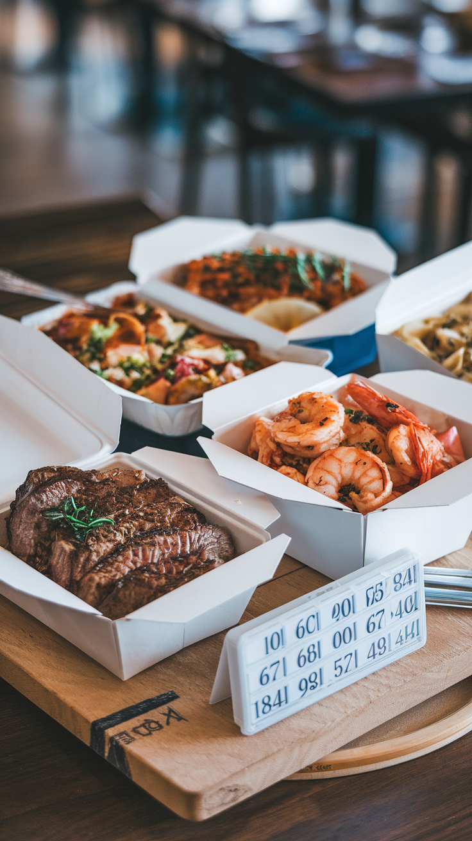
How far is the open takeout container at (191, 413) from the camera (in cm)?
129.1
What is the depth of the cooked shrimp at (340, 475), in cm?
119.5
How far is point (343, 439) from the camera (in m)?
1.21
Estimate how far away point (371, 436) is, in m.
1.23
